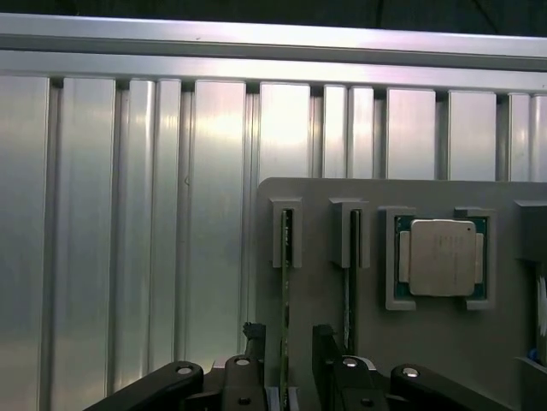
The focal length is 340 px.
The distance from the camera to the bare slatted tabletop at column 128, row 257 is 0.203 m.
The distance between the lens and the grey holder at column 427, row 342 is 0.200 m.
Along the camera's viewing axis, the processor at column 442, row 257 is 0.188 m out.
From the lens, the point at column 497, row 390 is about 0.202 m away.
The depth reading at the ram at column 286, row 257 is 0.180 m.
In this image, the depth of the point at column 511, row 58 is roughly 0.216 m.
